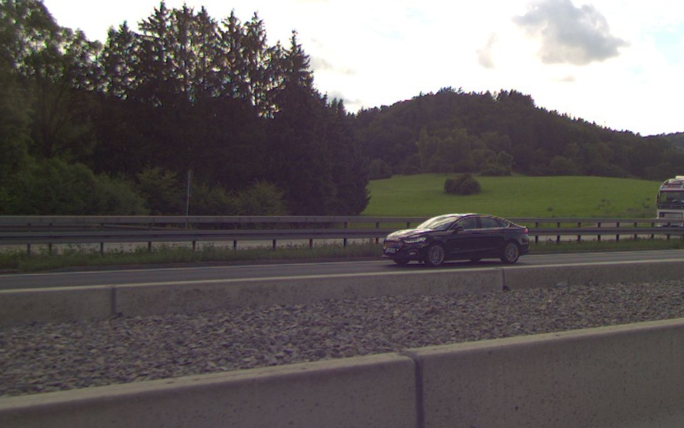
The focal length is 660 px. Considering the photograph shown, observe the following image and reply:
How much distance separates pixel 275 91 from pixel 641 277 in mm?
57332

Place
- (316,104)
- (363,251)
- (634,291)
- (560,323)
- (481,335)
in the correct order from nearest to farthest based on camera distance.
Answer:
(481,335)
(560,323)
(634,291)
(363,251)
(316,104)

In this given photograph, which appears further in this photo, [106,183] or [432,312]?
[106,183]

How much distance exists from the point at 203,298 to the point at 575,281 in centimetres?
358

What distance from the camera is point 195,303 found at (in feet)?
16.0

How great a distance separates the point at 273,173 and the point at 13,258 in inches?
1742

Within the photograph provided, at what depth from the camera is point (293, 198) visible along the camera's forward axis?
204ft

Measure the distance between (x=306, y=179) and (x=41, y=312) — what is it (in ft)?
191

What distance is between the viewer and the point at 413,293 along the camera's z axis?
5385 mm

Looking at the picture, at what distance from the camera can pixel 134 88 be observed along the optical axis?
2439 inches

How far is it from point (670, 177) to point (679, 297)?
149 ft

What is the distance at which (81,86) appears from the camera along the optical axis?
65601 mm

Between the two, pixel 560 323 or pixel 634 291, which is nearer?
pixel 560 323

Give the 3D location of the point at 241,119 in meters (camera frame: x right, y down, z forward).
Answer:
(-9.70, -8.77, 64.93)

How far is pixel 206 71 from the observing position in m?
61.8

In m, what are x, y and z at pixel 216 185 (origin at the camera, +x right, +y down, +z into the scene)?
(-9.34, -2.03, 50.42)

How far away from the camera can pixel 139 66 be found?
6250cm

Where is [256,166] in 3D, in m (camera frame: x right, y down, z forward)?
(-7.68, -4.14, 60.41)

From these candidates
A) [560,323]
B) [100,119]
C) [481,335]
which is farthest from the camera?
[100,119]

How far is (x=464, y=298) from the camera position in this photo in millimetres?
5439

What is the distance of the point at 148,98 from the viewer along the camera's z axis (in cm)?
6321

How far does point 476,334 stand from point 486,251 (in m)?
15.8

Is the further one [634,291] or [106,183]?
[106,183]
